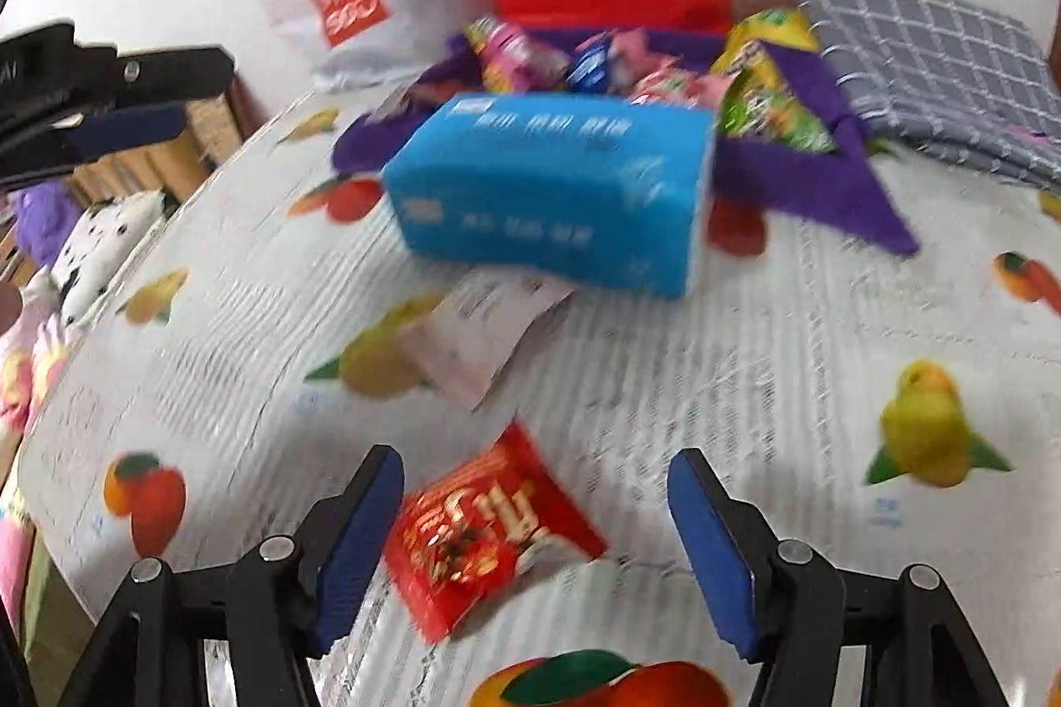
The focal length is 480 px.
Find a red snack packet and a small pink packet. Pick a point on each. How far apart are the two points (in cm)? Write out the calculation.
Red snack packet: at (458, 541), depth ≈ 13.5 cm
Small pink packet: at (463, 344), depth ≈ 19.5 cm
Gap in the image plane ≈ 5.9 cm
Depth gap = 19.5 - 13.5 = 6.0 cm
Total distance = sqrt(gap in the image plane^2 + depth gap^2) = sqrt(5.9^2 + 6.0^2) = 8.4 cm
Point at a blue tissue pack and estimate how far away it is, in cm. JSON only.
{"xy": [588, 189], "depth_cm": 18.8}
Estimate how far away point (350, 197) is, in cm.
31.1
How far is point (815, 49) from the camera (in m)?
0.315
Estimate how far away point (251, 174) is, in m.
0.383
